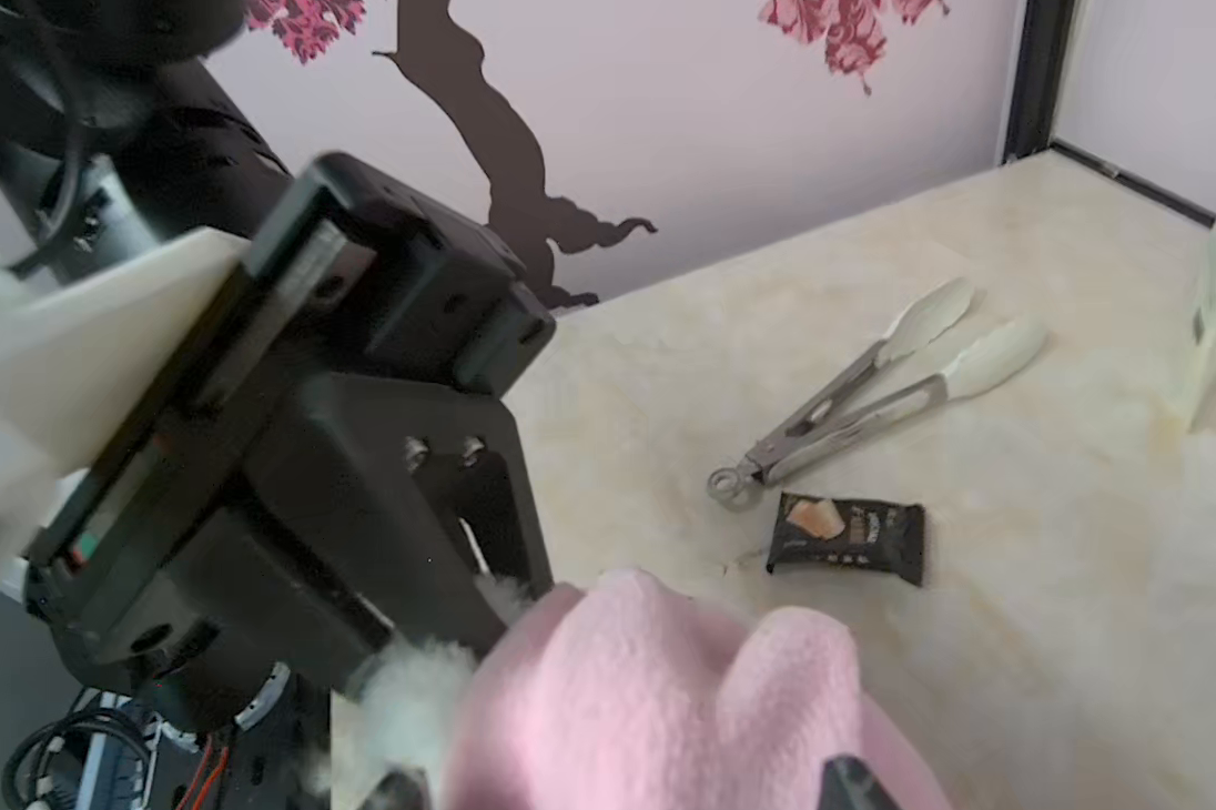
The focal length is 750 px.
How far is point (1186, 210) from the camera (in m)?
0.626
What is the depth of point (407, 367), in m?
0.161
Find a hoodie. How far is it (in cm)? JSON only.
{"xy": [658, 667], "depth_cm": 10.9}
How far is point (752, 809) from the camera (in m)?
0.097
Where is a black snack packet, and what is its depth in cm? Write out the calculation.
Pixel: (847, 539)
Endpoints: (773, 532), (926, 546)
Apparent size = √((926 - 773)² + (546 - 532)²) = 154 px
Physical size ≈ 8.3 cm
Distance from the camera = focal length · physical size / apparent size = 750 · 8.3 / 154 = 40.4 cm
